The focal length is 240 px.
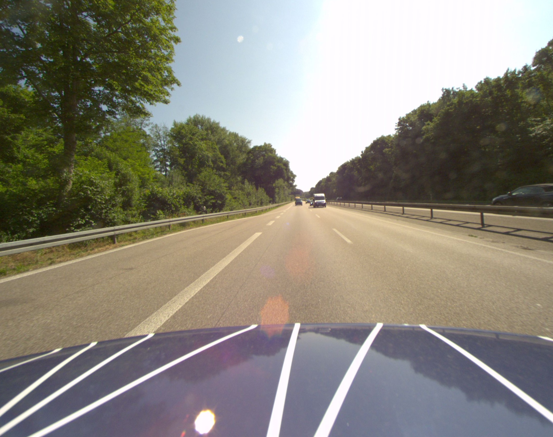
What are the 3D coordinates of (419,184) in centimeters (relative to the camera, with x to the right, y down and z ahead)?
(2790, -666, 4451)

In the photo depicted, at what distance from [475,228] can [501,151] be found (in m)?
27.2

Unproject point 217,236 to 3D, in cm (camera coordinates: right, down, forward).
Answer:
(-277, 84, 1217)

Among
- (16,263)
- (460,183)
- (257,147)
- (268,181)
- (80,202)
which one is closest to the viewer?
(16,263)

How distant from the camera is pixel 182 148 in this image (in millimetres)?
59357

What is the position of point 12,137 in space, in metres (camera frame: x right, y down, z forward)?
(-16.78, -5.27, 16.93)

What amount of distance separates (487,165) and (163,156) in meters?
58.7

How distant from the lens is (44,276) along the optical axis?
6.69 meters

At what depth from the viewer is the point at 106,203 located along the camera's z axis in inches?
471

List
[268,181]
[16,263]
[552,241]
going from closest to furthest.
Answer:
[552,241]
[16,263]
[268,181]

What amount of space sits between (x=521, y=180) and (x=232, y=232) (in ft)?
95.5

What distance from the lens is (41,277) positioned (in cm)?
671

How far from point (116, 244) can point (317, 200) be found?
37.0m

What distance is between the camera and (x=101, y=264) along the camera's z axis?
25.2 feet

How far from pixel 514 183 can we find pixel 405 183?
25583 millimetres

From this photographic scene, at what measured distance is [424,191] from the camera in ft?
138

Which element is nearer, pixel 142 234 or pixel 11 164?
pixel 142 234

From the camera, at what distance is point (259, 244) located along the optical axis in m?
9.31

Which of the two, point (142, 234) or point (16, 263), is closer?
point (16, 263)

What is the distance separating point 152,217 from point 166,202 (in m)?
3.31

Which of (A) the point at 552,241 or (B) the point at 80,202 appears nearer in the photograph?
(A) the point at 552,241

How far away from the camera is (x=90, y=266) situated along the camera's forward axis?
7482 millimetres

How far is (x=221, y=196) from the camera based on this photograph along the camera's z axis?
2361 centimetres
